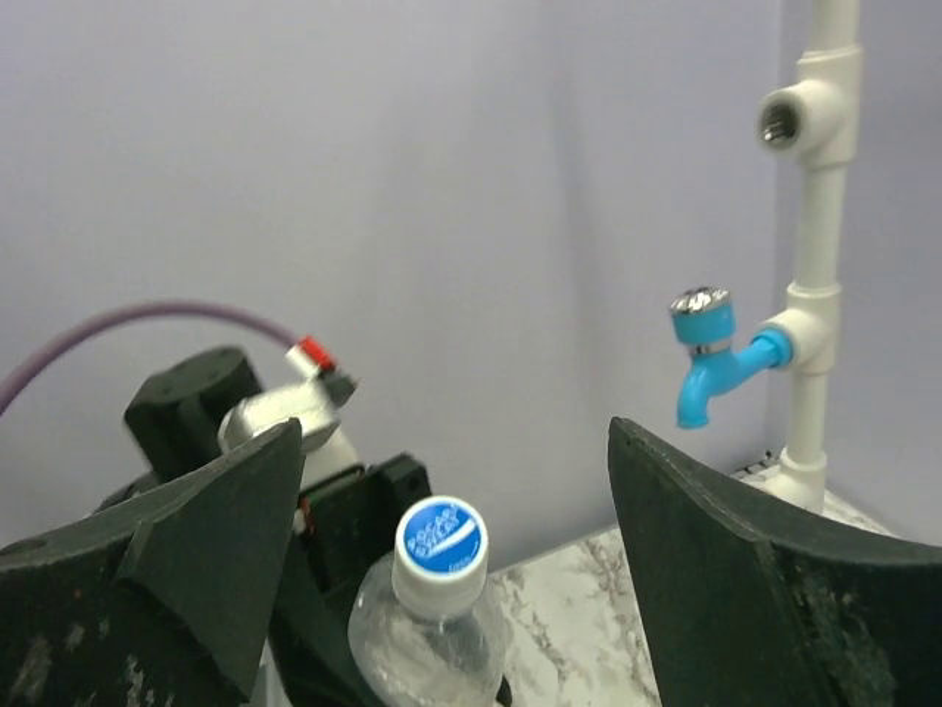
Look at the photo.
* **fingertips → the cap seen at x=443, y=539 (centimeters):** 4.9
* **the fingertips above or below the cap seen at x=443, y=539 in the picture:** above
